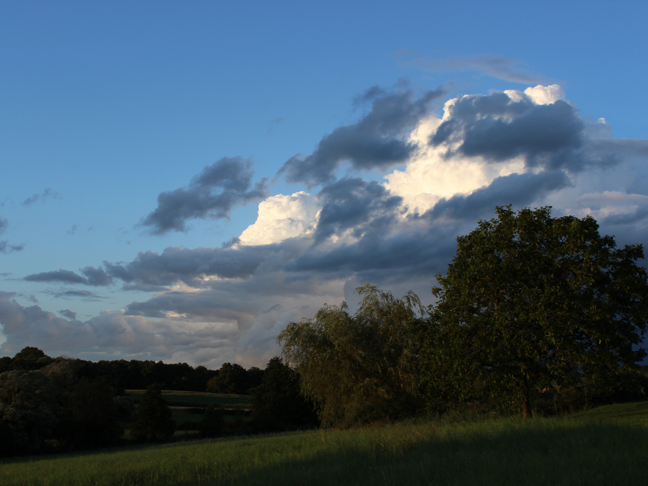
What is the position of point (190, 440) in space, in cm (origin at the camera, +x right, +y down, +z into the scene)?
(-1567, 2321, 5360)

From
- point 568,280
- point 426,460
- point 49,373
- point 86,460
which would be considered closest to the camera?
point 426,460

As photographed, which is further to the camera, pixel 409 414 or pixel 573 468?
pixel 409 414

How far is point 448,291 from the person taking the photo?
80.4 ft

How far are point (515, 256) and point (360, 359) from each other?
522 inches

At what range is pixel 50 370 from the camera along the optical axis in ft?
210

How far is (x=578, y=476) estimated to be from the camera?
789 centimetres

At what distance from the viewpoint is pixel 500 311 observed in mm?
21869

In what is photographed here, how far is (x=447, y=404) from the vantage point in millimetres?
25666

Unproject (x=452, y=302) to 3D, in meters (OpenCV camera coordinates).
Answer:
(6.73, 3.12, 24.09)

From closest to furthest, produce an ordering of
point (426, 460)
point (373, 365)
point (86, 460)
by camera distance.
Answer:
1. point (426, 460)
2. point (86, 460)
3. point (373, 365)

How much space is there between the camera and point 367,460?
11545 millimetres

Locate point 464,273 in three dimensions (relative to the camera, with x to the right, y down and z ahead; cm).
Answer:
(713, 158, 2347)

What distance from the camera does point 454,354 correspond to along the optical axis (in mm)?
22909

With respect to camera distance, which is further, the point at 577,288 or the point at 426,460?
the point at 577,288

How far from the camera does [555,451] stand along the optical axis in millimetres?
10540

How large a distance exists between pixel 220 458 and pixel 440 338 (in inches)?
503

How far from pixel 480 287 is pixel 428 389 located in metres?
6.94

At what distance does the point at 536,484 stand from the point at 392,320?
2546cm

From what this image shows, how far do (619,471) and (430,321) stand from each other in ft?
58.6

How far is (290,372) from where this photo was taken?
2561 inches

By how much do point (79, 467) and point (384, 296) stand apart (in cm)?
2153

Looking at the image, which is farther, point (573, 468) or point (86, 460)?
point (86, 460)
